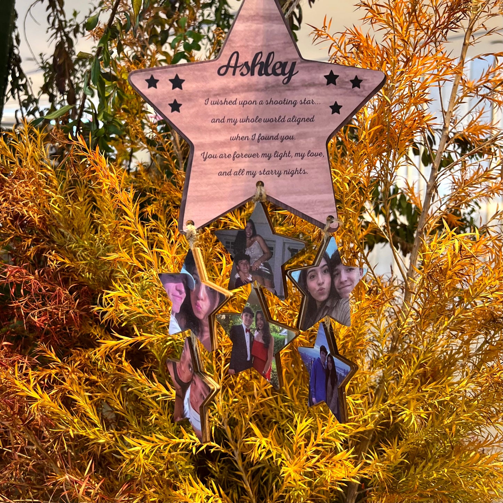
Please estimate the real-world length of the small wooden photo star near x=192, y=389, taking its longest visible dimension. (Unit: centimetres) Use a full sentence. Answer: The overall length of the small wooden photo star near x=192, y=389 works out to 8.0 cm.
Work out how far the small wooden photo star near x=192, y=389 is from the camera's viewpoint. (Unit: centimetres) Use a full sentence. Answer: Seen from the camera, the small wooden photo star near x=192, y=389 lies at a depth of 53.8 cm.
